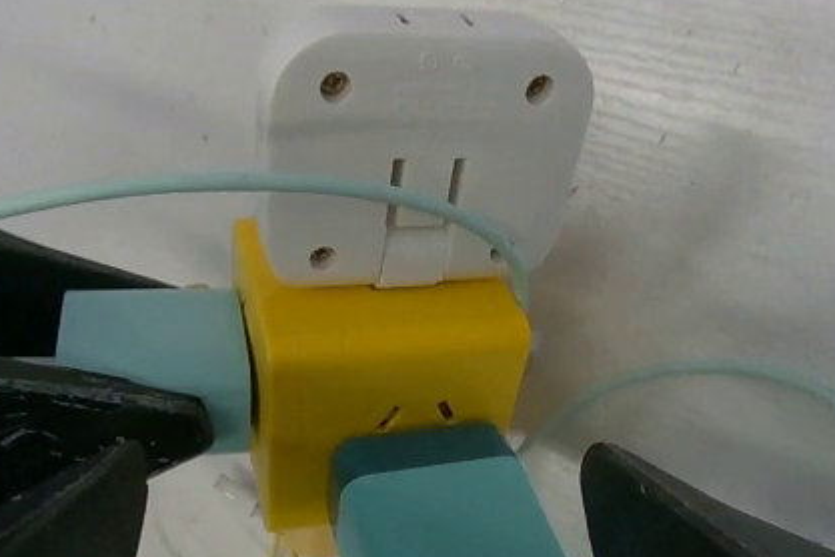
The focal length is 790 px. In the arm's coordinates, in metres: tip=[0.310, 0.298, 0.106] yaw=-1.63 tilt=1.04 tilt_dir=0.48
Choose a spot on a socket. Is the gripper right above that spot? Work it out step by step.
Socket: at (385, 365)
Going straight down, the gripper lands at: (435, 450)
Gap right in the image ≈ -0.005 m
Gap up in the image ≈ 0.018 m
Image right, in the arm's axes = (cos(yaw), sin(yaw)) = (cos(-1.63), sin(-1.63)) = (-0.059, -0.998)
Image up, in the arm's axes = (-sin(yaw), cos(yaw)) = (0.998, -0.059)
Move = gap right · image right + gap up · image up = -0.005 · (-0.059, -0.998) + 0.018 · (0.998, -0.059) = (0.018, 0.004) m
Target = tip + move = (0.310, 0.298) + (0.018, 0.004) = (0.328, 0.302) m
Length of the move = √(0.018² + 0.004²) = 0.018 m
Lined up (within 0.02 m)? 0.018 < 0.02, so yes
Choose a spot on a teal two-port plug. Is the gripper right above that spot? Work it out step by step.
Teal two-port plug: at (451, 547)
Going straight down, the gripper lands at: (435, 450)
Gap right in the image ≈ 0.012 m
Gap up in the image ≈ -0.016 m
Image right, in the arm's axes = (cos(yaw), sin(yaw)) = (cos(-1.63), sin(-1.63)) = (-0.059, -0.998)
Image up, in the arm's axes = (-sin(yaw), cos(yaw)) = (0.998, -0.059)
Move = gap right · image right + gap up · image up = 0.012 · (-0.059, -0.998) + (-0.016) · (0.998, -0.059) = (-0.017, -0.011) m
Target = tip + move = (0.310, 0.298) + (-0.017, -0.011) = (0.293, 0.287) m
Length of the move = √((-0.017)² + (-0.011)²) = 0.02025 m
Lined up (within 0.02 m)? 0.02025 ≥ 0.02, so no
